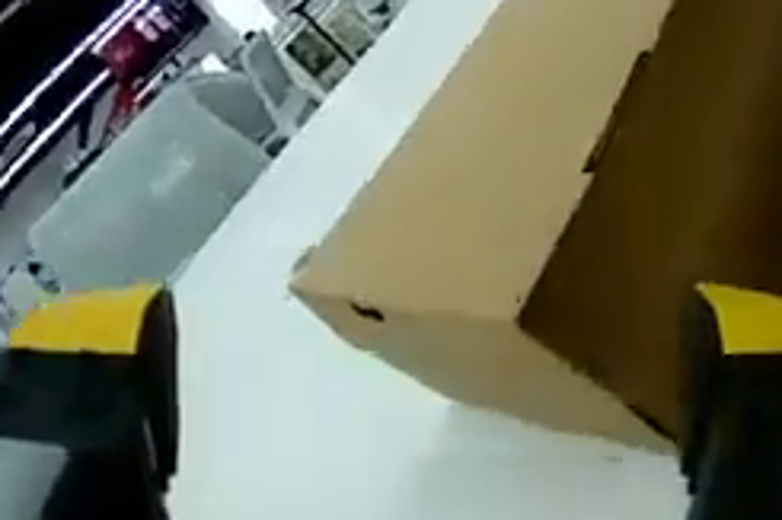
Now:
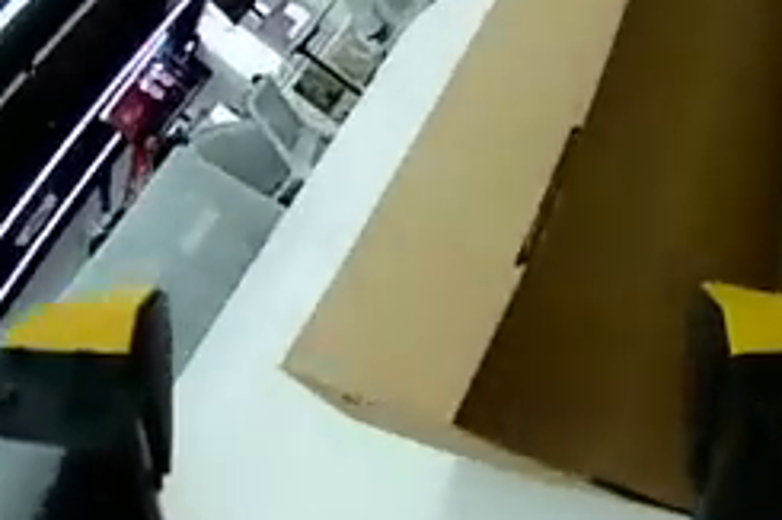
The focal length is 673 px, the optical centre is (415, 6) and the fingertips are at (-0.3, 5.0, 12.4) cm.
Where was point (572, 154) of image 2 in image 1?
[624, 107]
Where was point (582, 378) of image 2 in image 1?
[623, 307]
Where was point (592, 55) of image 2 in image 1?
[646, 15]
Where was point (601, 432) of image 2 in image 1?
[639, 365]
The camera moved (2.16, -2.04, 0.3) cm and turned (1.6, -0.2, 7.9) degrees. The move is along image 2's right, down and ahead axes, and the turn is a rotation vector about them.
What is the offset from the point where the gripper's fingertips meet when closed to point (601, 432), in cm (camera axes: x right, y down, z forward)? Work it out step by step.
Match in image 1: (639, 365)
Lens distortion: too large to triangulate
Estimated depth: about 13.7 cm
Right of the camera: about 4.6 cm
Down from the camera: about 10.5 cm
From the fingertips = (right, down, depth) - fingertips = (4.6, 10.5, 13.7) - (-0.3, 5.0, 12.4) = (4.9, 5.5, 1.3) cm
Between the fingers? no
